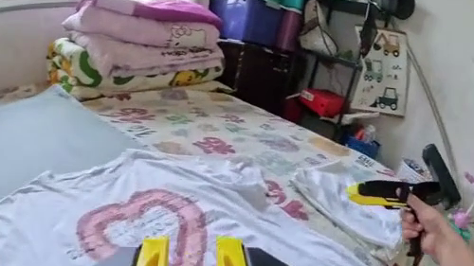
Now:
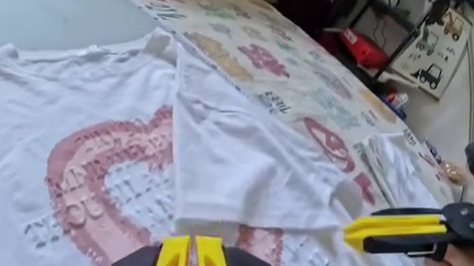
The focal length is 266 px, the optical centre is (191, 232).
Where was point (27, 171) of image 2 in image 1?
[67, 230]
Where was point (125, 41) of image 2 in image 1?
[114, 159]
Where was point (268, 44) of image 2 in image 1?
[219, 132]
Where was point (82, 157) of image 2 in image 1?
[93, 222]
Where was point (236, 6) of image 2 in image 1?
[197, 108]
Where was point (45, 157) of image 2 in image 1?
[75, 223]
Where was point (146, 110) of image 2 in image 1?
[126, 195]
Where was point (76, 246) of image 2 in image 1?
[91, 257]
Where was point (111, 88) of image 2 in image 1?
[107, 187]
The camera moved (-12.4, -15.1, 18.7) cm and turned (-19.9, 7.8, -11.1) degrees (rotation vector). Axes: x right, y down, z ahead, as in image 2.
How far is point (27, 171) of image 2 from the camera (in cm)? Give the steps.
Same point in image 1: (67, 230)
Lens distortion: too large to triangulate
Depth ≈ 20.8 cm
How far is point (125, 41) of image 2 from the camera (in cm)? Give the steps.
Same point in image 1: (114, 159)
Lens distortion: too large to triangulate
Depth ≈ 36.0 cm
